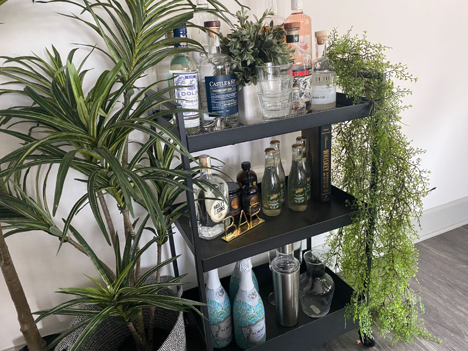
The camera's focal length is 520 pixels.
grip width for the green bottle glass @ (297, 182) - 0.06 metres
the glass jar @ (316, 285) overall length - 0.22 metres
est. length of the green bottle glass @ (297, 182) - 0.20 metres
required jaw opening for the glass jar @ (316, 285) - 0.11 metres
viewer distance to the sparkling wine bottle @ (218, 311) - 1.55 metres
